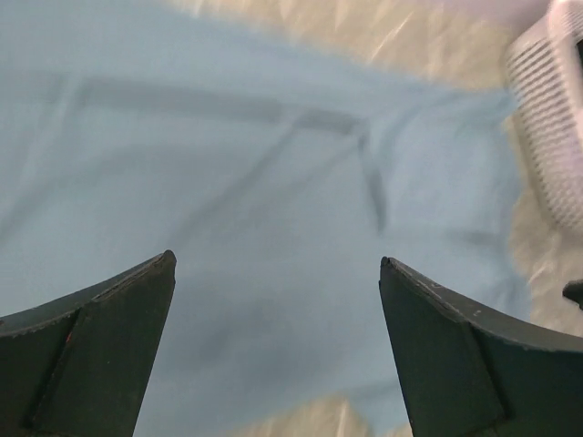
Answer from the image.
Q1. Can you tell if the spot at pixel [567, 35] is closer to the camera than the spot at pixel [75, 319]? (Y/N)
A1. N

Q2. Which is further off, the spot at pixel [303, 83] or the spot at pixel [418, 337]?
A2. spot at pixel [303, 83]

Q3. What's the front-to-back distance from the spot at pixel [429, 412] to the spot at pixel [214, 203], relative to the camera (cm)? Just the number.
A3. 21.4

